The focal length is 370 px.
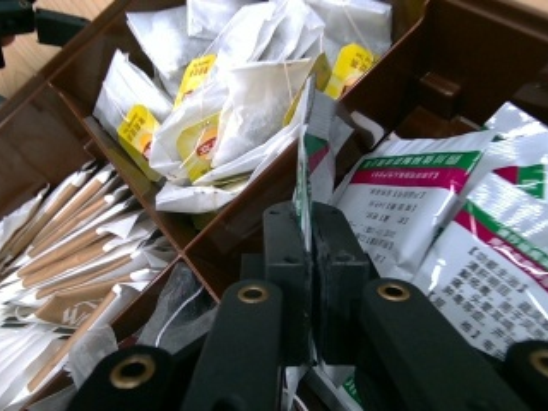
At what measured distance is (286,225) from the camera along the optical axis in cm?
9.5

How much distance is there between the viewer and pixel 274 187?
136mm

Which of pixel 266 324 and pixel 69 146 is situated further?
pixel 69 146

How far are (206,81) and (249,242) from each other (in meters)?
0.066

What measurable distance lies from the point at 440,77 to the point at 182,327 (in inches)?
5.45

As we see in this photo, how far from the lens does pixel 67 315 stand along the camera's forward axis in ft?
0.430

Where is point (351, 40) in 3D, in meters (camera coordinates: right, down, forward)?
(0.033, -0.070, 0.157)

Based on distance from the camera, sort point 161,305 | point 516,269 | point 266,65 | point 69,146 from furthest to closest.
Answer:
point 69,146 > point 266,65 > point 161,305 > point 516,269

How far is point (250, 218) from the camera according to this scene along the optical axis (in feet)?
0.449

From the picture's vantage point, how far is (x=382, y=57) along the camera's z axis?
0.131 metres

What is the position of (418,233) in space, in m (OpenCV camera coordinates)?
(0.040, 0.008, 0.104)

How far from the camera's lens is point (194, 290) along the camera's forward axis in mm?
124

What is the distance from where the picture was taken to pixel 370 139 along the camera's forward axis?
16.1 cm

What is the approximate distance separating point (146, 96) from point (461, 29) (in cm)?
13.5

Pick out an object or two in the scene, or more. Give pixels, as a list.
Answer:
- thin green-and-white sachet [303, 163]

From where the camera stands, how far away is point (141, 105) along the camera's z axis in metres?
0.173

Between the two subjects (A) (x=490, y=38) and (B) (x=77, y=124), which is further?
(B) (x=77, y=124)

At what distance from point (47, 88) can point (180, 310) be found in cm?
13.7
